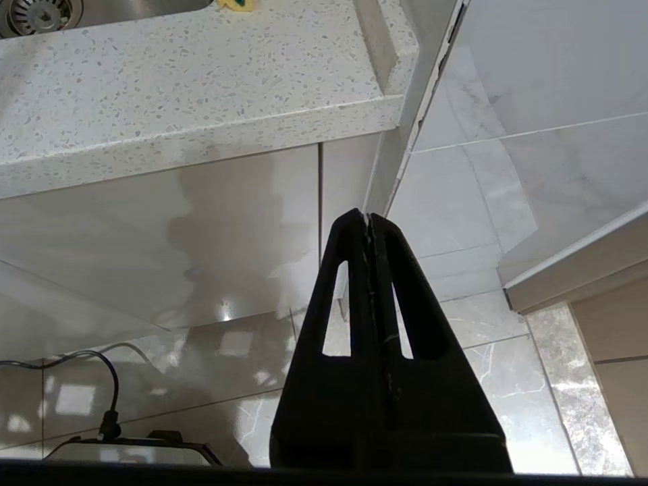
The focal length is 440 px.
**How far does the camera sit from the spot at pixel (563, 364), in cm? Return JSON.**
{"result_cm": 111.8}

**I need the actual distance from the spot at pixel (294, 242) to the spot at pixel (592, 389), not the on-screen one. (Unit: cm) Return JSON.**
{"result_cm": 96.4}

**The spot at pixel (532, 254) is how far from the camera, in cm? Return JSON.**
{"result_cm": 81.2}

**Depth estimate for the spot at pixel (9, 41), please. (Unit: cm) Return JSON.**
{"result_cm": 30.3}

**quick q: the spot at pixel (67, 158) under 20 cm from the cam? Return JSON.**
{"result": false}

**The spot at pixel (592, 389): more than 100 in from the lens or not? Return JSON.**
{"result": false}

